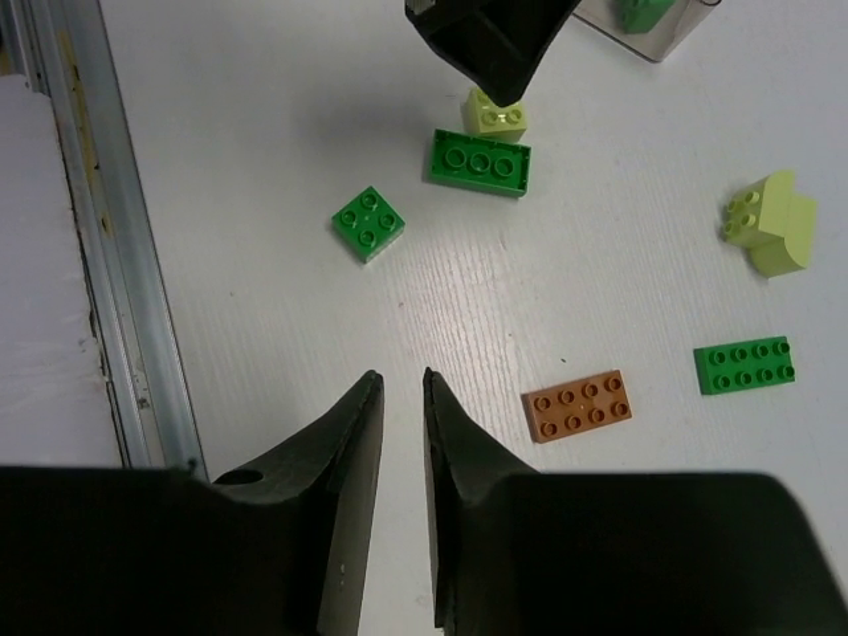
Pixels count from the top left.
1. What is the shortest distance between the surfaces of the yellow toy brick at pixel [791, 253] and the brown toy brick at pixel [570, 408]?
5.0 inches
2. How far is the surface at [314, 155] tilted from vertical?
90 deg
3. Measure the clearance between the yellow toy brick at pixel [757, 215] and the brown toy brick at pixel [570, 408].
4.8 inches
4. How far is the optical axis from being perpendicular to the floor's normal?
80 deg
